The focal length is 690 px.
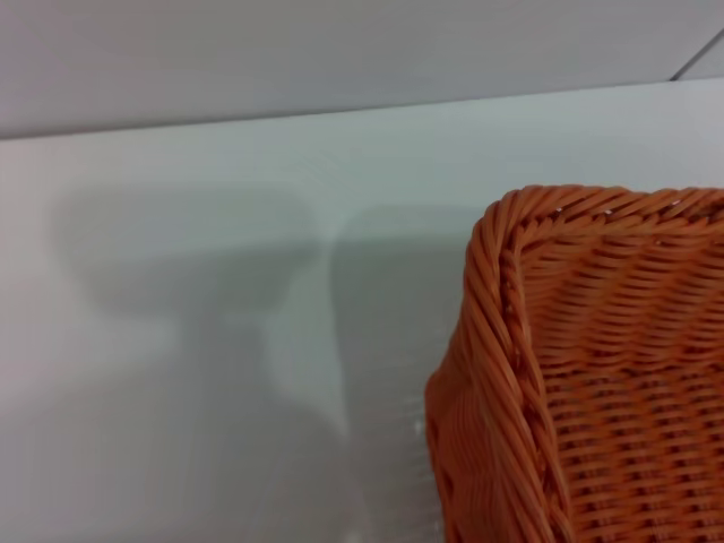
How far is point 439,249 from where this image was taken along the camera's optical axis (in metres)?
0.31

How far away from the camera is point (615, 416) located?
297mm

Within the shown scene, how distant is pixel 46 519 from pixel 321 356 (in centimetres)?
11.4

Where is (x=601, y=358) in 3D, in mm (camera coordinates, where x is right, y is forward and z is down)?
(107, 300, 36)

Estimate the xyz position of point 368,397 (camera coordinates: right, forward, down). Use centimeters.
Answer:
(0.6, 27.9, 5.0)

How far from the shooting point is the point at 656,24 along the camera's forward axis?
31.8cm

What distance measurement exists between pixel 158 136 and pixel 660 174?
246 mm

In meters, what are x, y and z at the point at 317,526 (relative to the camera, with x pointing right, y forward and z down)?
(-0.014, 0.258, 0.094)

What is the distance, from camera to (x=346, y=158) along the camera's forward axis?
0.32 m

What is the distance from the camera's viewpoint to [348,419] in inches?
10.81

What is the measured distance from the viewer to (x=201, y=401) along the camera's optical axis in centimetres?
26.5

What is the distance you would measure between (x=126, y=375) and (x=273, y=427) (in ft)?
0.19

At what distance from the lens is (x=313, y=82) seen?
30.6 centimetres

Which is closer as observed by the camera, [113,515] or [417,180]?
[113,515]

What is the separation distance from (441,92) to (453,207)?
6.0cm

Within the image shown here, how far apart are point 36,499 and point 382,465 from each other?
125 mm

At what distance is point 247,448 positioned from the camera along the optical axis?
0.26m

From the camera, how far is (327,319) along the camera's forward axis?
0.945 ft
